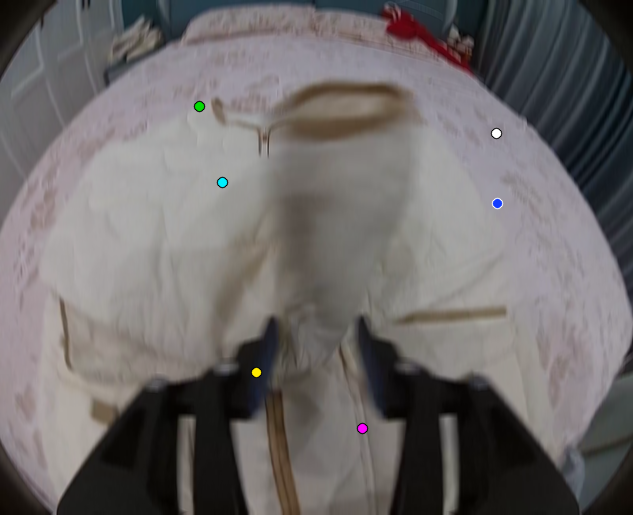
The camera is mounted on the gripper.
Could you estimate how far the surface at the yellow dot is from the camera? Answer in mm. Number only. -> 78
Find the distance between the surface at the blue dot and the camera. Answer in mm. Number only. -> 302
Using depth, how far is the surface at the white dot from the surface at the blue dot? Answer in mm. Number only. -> 381
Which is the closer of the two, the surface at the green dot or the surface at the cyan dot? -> surface at the cyan dot
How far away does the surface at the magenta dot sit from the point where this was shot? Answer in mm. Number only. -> 131
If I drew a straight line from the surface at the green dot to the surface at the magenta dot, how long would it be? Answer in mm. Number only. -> 516
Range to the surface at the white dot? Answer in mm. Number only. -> 476
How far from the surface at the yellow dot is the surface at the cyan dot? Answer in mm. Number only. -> 212
